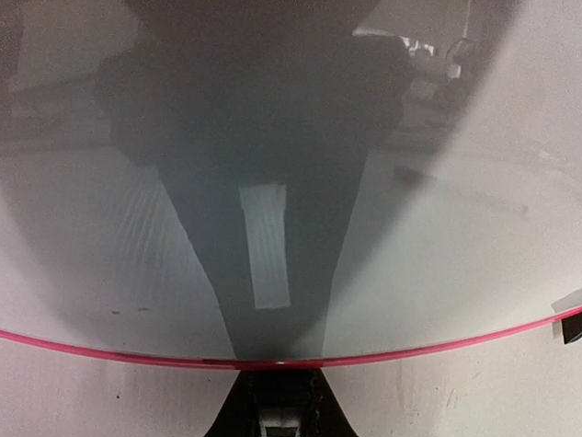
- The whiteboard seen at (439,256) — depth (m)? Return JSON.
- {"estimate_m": 0.070}
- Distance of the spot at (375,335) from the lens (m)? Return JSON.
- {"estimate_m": 0.093}
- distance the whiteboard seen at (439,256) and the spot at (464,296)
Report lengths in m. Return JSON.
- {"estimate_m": 0.027}
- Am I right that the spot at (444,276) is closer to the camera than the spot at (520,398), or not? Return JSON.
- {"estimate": true}
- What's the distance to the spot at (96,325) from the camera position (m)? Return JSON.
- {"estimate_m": 0.080}
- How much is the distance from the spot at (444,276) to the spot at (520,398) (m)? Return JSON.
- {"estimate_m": 0.108}
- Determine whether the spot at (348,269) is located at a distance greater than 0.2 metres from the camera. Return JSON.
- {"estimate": false}
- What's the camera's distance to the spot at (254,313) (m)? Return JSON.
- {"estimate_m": 0.077}
